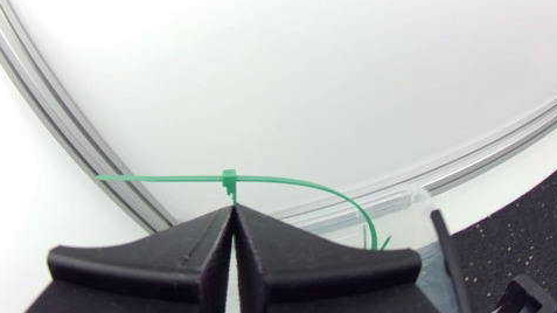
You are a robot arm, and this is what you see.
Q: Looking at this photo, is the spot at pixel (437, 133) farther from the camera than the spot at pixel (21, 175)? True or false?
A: true
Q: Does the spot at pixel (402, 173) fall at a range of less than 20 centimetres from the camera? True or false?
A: false
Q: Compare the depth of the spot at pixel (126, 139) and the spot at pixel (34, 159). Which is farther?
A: the spot at pixel (126, 139)
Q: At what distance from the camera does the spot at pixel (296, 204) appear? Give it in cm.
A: 43.8 centimetres
